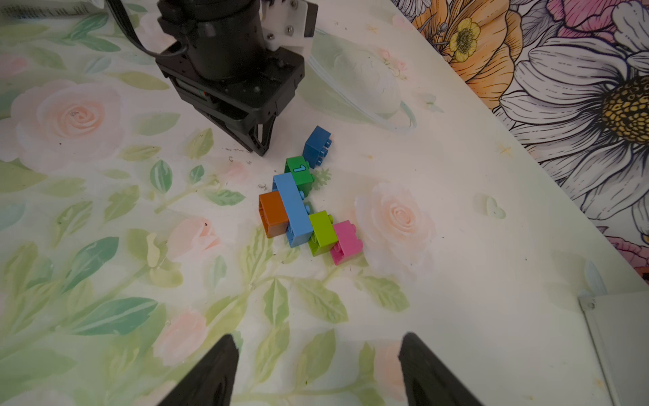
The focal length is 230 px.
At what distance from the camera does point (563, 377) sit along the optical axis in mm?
243

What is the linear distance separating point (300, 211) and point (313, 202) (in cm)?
4.6

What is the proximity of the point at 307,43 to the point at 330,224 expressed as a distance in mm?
176

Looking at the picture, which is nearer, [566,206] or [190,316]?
[190,316]

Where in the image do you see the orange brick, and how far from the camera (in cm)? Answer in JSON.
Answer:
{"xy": [272, 214], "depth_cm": 20.9}

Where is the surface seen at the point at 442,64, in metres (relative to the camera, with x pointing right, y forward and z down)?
(0.251, 0.459, -0.277)

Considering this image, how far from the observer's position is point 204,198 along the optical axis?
0.23 m

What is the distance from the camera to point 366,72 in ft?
1.26

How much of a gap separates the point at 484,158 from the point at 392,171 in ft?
0.59

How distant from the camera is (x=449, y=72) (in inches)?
17.77

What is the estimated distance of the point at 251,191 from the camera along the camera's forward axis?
245 millimetres

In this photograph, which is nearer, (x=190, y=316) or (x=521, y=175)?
(x=190, y=316)

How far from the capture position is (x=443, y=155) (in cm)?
34.3

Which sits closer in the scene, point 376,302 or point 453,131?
point 376,302

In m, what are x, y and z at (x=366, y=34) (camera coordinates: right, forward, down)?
(0.093, 0.435, -0.318)

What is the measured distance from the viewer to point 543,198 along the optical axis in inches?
14.12

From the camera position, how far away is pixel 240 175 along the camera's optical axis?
0.821 ft

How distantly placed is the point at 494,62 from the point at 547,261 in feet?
1.11
